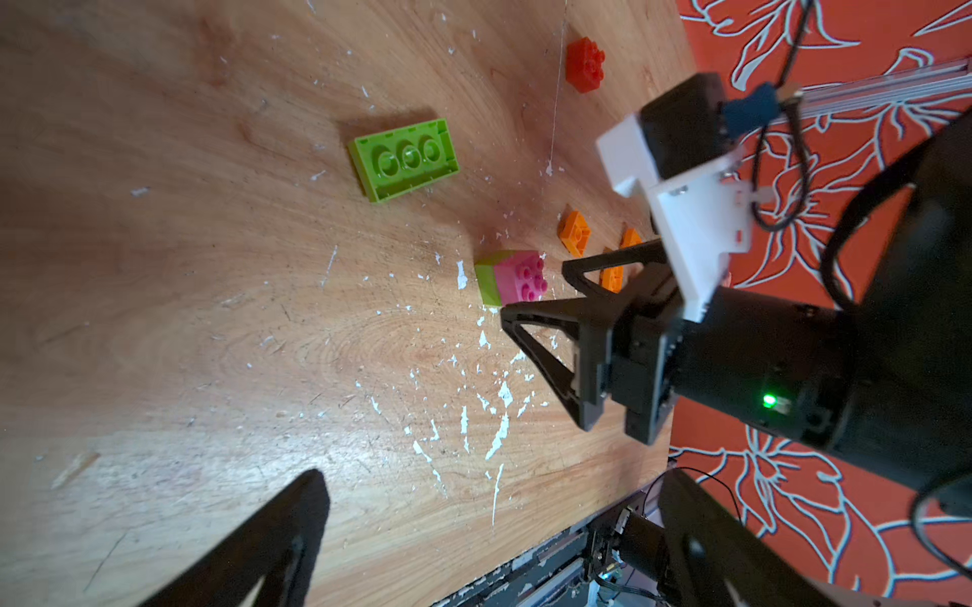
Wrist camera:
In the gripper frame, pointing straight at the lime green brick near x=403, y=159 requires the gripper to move up.
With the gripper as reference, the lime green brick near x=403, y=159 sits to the left.
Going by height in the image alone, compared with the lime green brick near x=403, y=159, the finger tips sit lower.
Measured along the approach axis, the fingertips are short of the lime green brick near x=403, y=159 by 14.5 centimeters.
